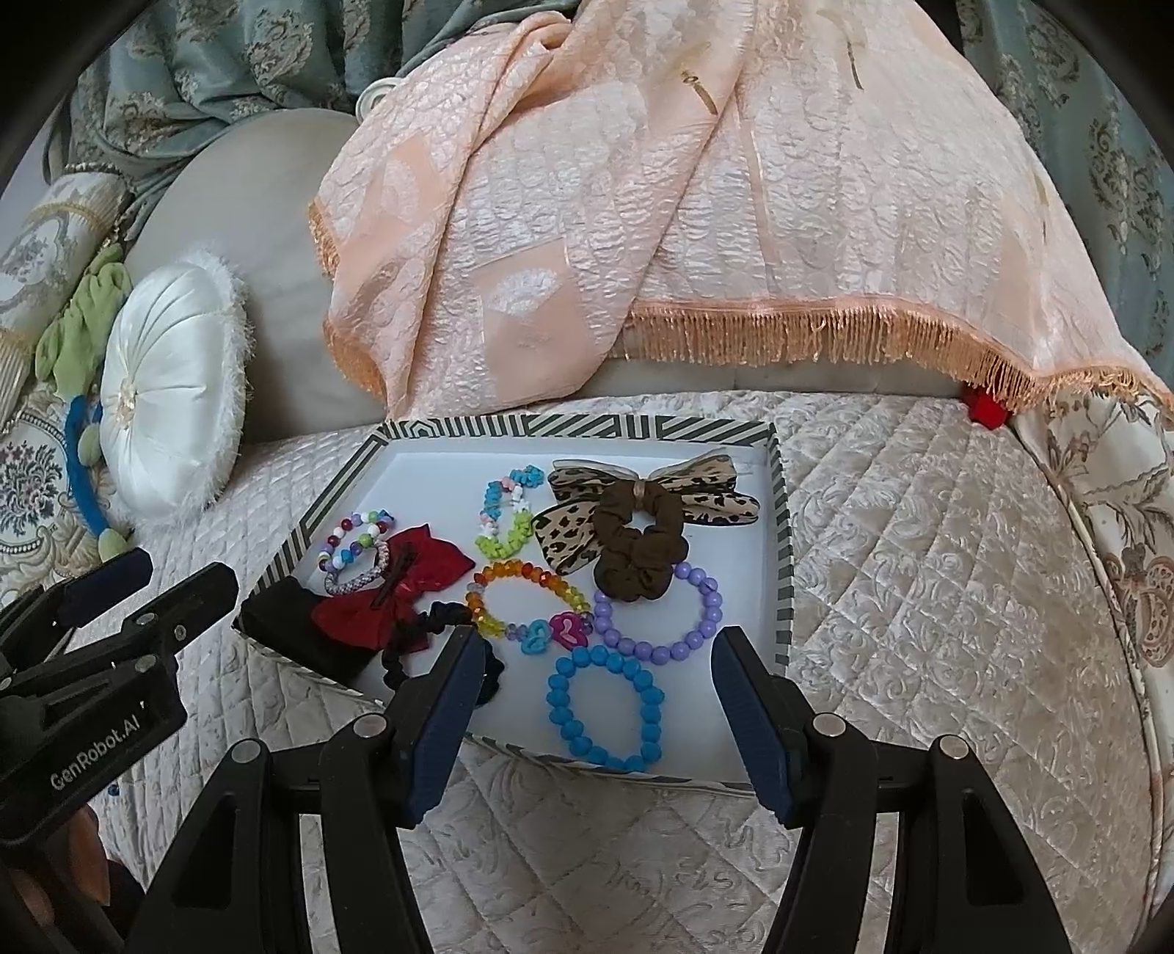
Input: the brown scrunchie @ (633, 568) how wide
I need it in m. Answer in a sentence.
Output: The physical width of the brown scrunchie @ (633, 568) comes out to 0.048 m.
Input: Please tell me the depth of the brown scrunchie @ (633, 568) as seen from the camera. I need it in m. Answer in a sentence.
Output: The brown scrunchie @ (633, 568) has a depth from the camera of 0.231 m.
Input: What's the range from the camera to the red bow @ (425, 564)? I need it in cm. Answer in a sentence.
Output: The estimated depth of the red bow @ (425, 564) from the camera is 27.3 cm.
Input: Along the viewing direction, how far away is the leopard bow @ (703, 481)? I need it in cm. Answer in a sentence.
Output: The distance between the lens and the leopard bow @ (703, 481) is 26.8 cm.
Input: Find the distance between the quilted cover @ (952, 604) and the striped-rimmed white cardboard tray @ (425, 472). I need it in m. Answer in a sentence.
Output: The quilted cover @ (952, 604) and the striped-rimmed white cardboard tray @ (425, 472) sit about 0.399 m from each other.
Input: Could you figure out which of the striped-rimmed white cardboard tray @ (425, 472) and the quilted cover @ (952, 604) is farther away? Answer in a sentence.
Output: Of the striped-rimmed white cardboard tray @ (425, 472) and the quilted cover @ (952, 604), the more distant from the viewpoint is the striped-rimmed white cardboard tray.
